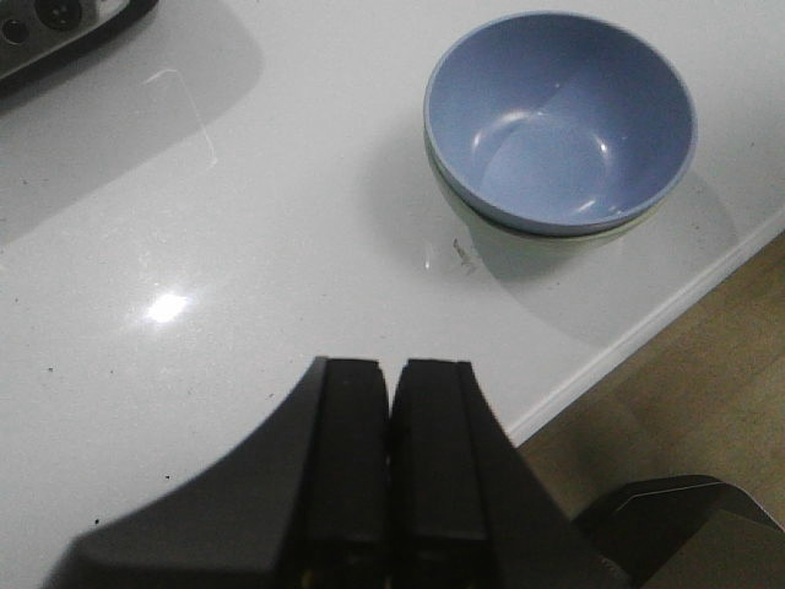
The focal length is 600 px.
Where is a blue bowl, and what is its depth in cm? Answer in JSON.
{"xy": [559, 122], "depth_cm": 36.3}
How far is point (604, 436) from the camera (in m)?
1.038
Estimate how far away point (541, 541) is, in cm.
7.0
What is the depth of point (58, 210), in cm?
37.8
